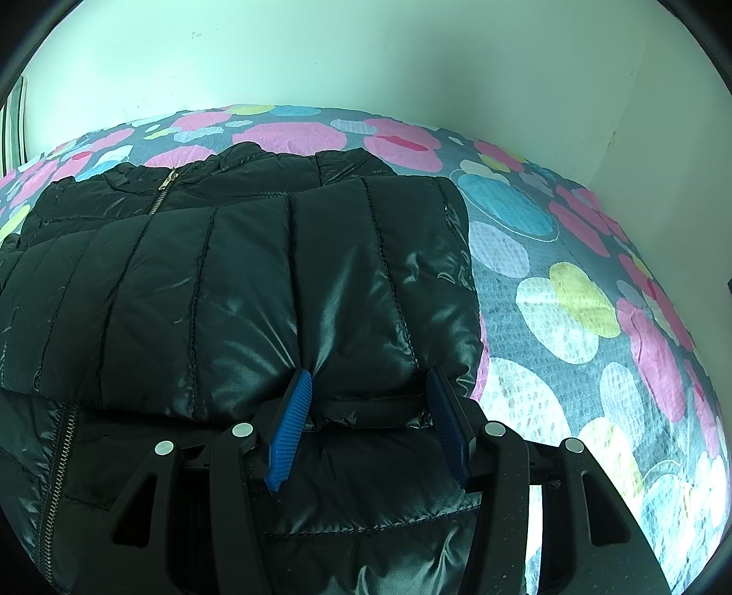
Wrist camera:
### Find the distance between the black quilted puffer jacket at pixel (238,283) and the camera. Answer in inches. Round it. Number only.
5

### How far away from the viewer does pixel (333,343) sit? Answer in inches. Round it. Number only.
5

